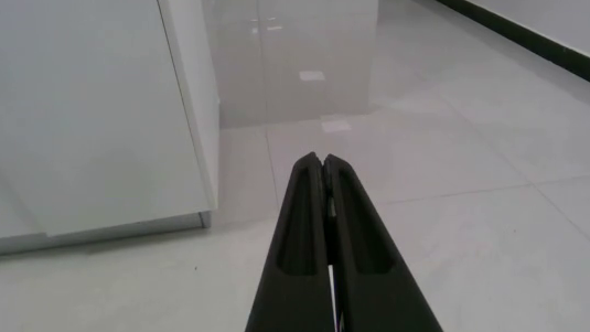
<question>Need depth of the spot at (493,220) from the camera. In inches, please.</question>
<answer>37.6</answer>
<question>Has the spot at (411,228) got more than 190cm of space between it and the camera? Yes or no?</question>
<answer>no</answer>
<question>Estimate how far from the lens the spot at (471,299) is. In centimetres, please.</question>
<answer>78.6</answer>
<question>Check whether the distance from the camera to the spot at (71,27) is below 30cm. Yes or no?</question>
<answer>no</answer>
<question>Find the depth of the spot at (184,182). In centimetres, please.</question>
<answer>82.0</answer>
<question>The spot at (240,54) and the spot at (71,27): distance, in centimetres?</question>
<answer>70.1</answer>
